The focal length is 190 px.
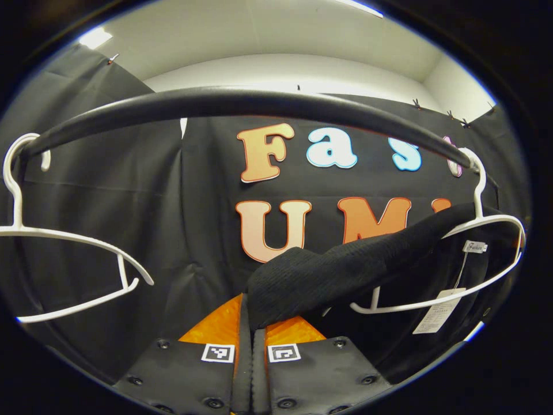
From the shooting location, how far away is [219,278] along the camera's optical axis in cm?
87.3

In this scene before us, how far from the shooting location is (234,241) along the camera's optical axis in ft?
2.97

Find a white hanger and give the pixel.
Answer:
(497, 218)

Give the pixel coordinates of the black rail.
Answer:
(241, 107)

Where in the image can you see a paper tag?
(440, 310)

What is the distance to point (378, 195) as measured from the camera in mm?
809

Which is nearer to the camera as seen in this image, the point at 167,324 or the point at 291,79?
the point at 167,324

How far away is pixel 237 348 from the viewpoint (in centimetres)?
6.1

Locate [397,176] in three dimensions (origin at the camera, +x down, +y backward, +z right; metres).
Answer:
(-0.180, -0.798, 0.634)

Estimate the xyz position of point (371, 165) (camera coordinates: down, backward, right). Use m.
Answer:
(-0.238, -0.830, 0.492)

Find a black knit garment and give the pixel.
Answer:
(345,271)

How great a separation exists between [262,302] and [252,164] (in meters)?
0.91

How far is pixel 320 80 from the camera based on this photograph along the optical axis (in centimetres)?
97.3

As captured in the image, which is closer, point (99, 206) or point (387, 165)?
point (99, 206)

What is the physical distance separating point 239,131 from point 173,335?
1351mm

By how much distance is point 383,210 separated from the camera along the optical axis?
2.608ft

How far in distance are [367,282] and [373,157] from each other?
91.5 centimetres

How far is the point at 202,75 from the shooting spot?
967 mm

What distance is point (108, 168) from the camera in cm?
48.6

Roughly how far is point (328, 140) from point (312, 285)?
949mm
